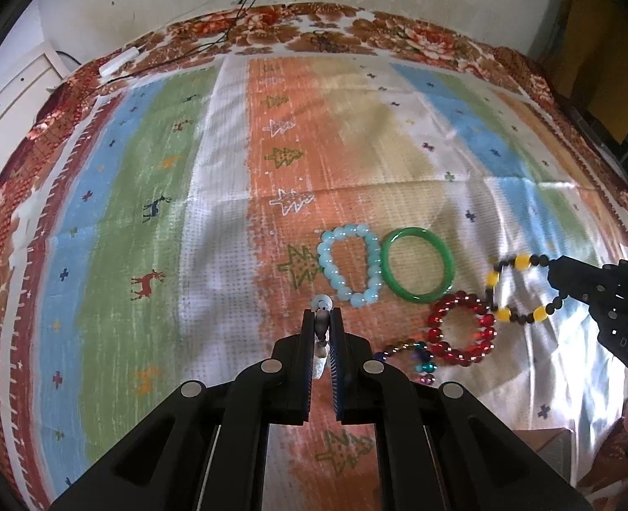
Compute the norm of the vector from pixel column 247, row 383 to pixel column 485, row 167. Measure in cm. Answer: 37.8 cm.
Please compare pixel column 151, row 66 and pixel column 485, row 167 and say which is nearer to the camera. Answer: Pixel column 485, row 167.
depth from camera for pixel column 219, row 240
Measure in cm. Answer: 21.3 cm.
